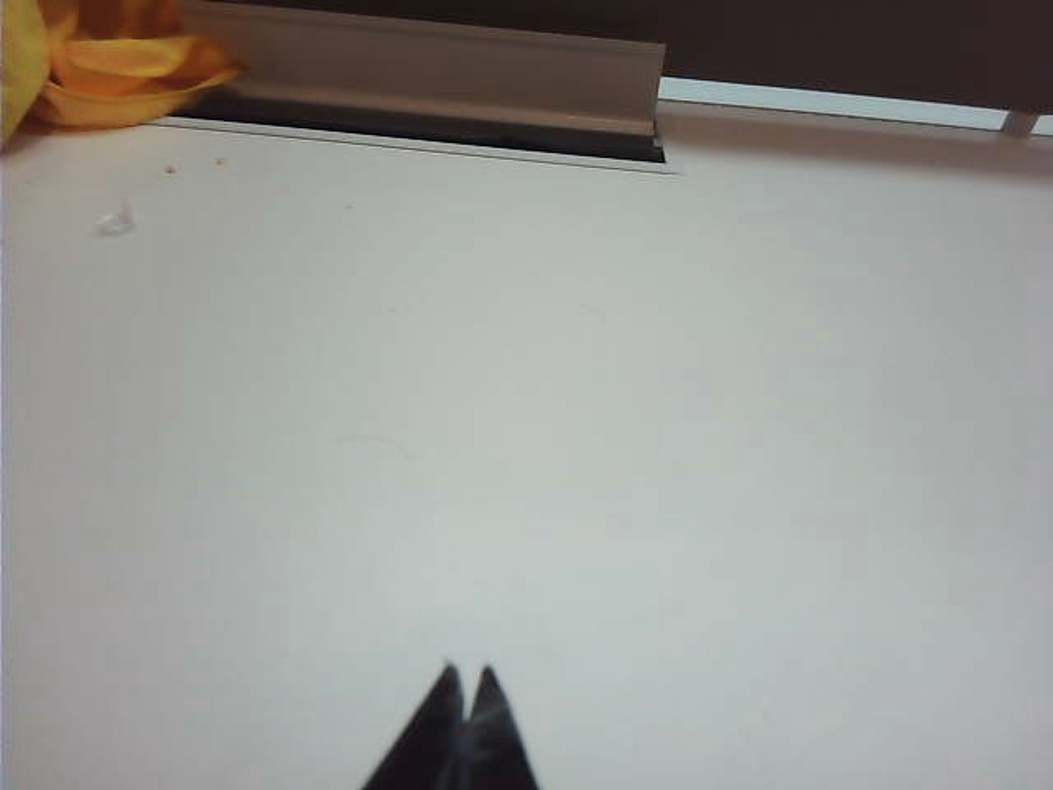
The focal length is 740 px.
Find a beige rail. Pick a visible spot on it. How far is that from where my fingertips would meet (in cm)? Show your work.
Where the fingertips would meet: pixel (467, 696), depth ≈ 9.5 cm
Beige rail: pixel (430, 68), depth ≈ 57.5 cm
Ahead = object depth - fingertip depth = 57.5 - 9.5 = 48.0 cm
Right of the fingertips ≈ -7.5 cm
Down from the fingertips ≈ -29.0 cm
Total distance = √(ahead² + right² + down²) = √(48.0² + (-7.5)² + (-29.0)²) = 56.6 cm
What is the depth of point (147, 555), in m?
0.240
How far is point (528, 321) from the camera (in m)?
0.361
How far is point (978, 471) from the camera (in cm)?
30.3
